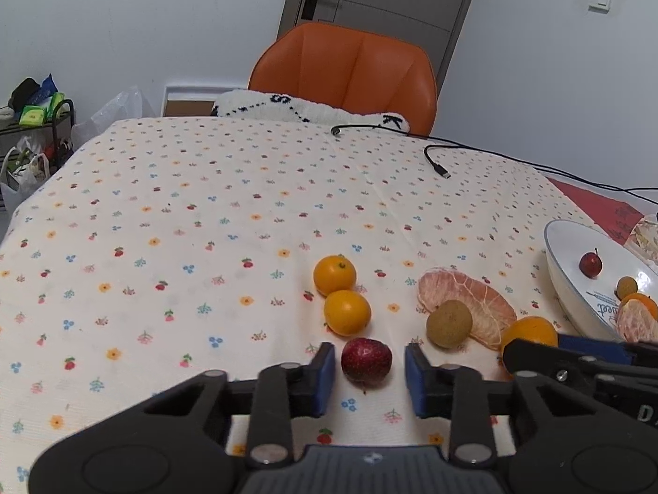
**Question:** How wide do my fingers need to spread to hold the brown round fruit at pixel (449, 323), in millimeters? Use a full sentence.
**Answer:** The brown round fruit at pixel (449, 323) is roughly 29 millimeters across.

**Question:** If you measured straight from the brown round fruit at pixel (449, 323) to the orange chair at pixel (347, 67) with a ruler, what would you get, in millimeters? Use a full sentence.
**Answer:** The distance from the brown round fruit at pixel (449, 323) to the orange chair is 848 millimeters.

**Question:** how far the small dark red fruit at pixel (366, 359) from the peeled pomelo wedge at pixel (469, 302)
Measure in millimeters. Use a full sentence.
**Answer:** The actual distance between the small dark red fruit at pixel (366, 359) and the peeled pomelo wedge is close to 93 millimeters.

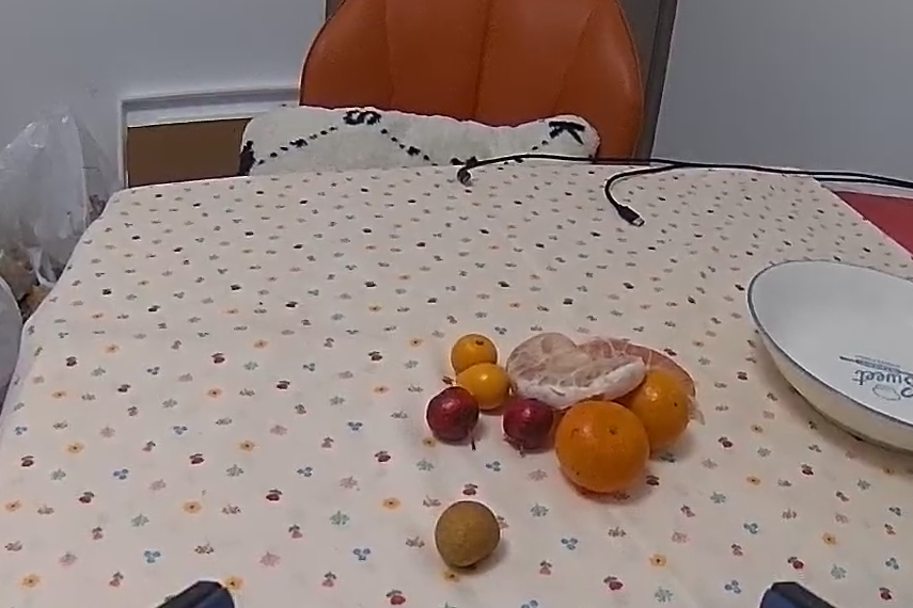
**Question:** How wide do my fingers need to spread to hold the brownish round fruit, in millimeters? Use a full sentence.
**Answer:** The brownish round fruit is roughly 28 millimeters across.

**Question:** If you measured straight from the orange chair at pixel (472, 56) to the empty white plate at pixel (899, 354) with a ruler, what would you get, in millimeters? Use a full sentence.
**Answer:** The distance from the orange chair to the empty white plate is 813 millimeters.

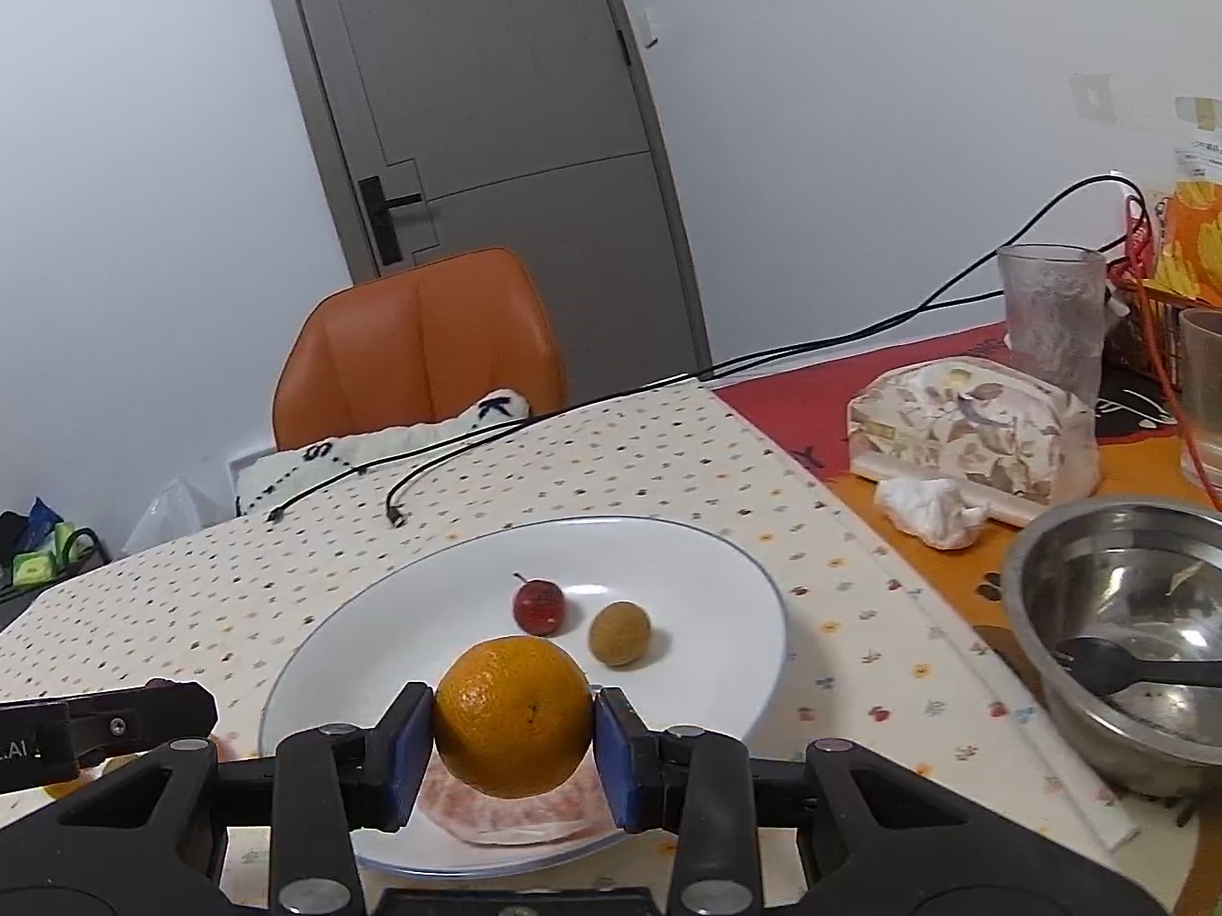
**Question:** How wide do my fingers need to spread to hold the brown fruit at pixel (620, 632), in millimeters? Use a full sentence.
**Answer:** The brown fruit at pixel (620, 632) is roughly 26 millimeters across.

**Question:** If you measured straight from the orange at pixel (512, 718) to the brown fruit at pixel (620, 632) with a ruler, what would you get, in millimeters? Use a full sentence.
**Answer:** The distance from the orange to the brown fruit at pixel (620, 632) is 158 millimeters.

